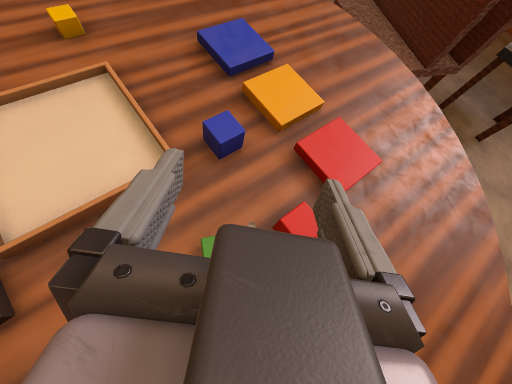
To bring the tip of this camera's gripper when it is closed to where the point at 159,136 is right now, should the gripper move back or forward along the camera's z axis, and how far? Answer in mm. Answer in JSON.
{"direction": "forward", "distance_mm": 158}

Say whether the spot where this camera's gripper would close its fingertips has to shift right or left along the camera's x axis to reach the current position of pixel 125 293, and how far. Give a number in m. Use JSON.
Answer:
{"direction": "left", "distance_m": 0.032}

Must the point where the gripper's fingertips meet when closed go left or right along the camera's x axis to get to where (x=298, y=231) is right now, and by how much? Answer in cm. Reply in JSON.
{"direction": "right", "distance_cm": 5.3}

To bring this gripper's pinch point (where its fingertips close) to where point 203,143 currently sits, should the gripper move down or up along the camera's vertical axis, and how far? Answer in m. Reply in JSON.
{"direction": "up", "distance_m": 0.067}

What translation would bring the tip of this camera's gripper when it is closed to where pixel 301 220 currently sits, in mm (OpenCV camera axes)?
(58, 42, 124)

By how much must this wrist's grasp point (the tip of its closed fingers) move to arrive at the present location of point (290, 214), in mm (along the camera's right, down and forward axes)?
(44, 35, 125)

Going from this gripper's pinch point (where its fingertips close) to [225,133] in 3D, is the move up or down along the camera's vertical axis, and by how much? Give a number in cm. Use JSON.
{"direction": "up", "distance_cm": 7.3}

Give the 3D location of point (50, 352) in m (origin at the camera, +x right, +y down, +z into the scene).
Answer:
(-0.042, 0.033, 0.046)

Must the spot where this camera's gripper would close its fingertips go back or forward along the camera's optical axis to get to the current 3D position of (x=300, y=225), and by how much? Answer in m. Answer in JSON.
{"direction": "forward", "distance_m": 0.122}

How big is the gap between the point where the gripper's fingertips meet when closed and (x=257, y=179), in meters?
0.184

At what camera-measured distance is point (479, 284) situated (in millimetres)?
338

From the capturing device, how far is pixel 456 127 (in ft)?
5.525

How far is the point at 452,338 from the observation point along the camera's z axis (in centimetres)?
30.0

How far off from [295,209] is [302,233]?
0.101 feet

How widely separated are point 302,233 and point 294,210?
3.0cm

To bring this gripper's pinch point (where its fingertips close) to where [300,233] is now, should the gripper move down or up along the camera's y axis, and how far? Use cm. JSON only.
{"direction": "down", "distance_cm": 5.7}

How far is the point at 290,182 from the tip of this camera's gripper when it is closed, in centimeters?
19.9

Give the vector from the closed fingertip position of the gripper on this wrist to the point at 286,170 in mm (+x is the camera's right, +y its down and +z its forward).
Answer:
(49, -26, 199)

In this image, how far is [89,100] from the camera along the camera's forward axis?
33.6cm

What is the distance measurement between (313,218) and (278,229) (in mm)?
47
